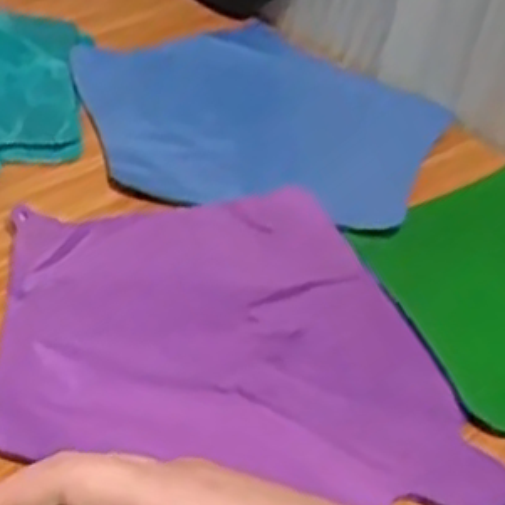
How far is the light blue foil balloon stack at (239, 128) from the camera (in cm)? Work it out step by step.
Endpoints: (69, 69), (450, 125)
Actual span ≈ 24.1 cm
Span in the image = sqrt((450 - 69)^2 + (125 - 69)^2) = 385 px
Focal length ≈ 1070 px
Distance from the camera = focal length * actual span / span in the image = 1070 * 24.1 / 385 = 67.0 cm
